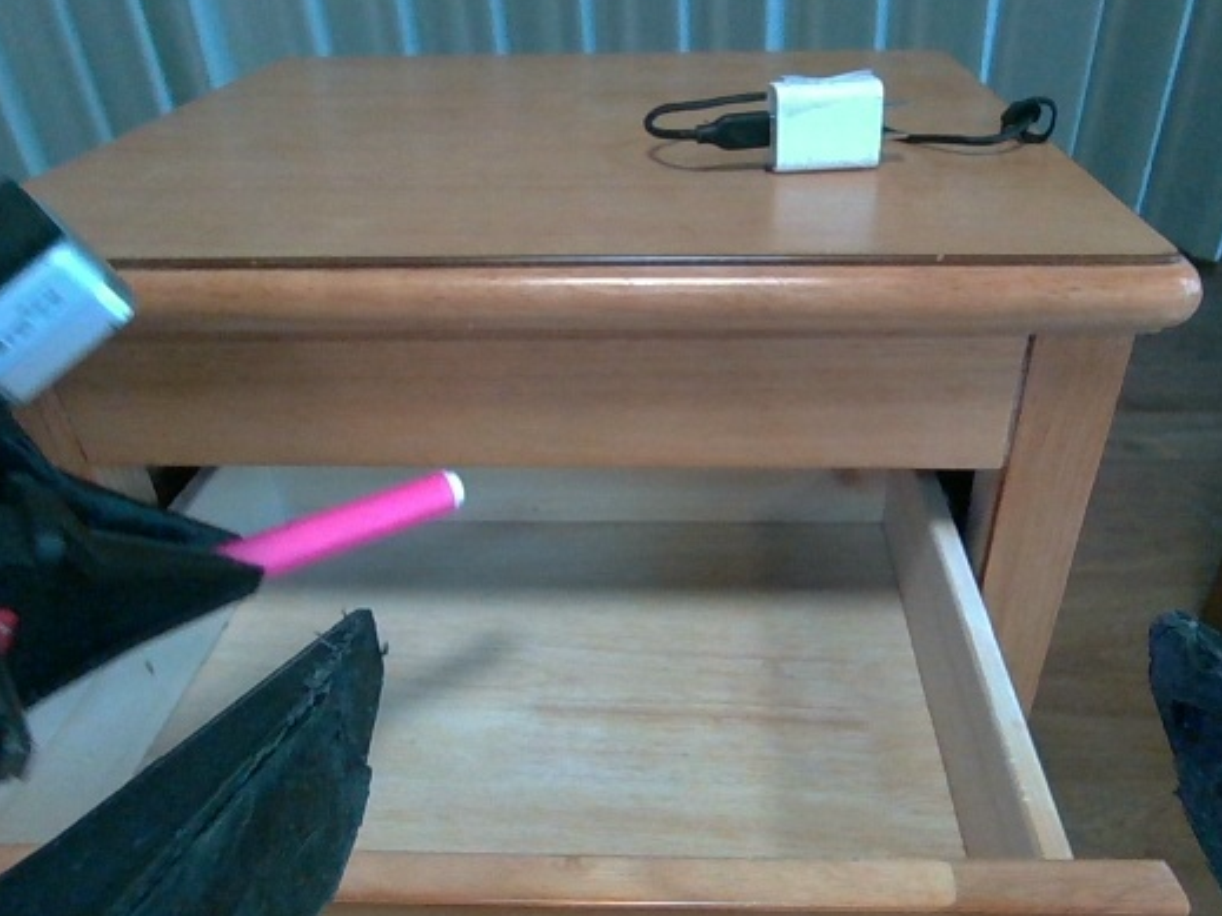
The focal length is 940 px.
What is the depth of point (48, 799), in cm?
33.2
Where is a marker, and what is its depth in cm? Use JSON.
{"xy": [344, 523], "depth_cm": 31.8}
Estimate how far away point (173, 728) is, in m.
0.403
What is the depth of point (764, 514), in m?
0.510
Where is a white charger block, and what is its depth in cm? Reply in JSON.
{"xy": [825, 123], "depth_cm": 39.6}
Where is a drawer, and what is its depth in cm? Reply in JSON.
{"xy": [627, 879], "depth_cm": 23.1}
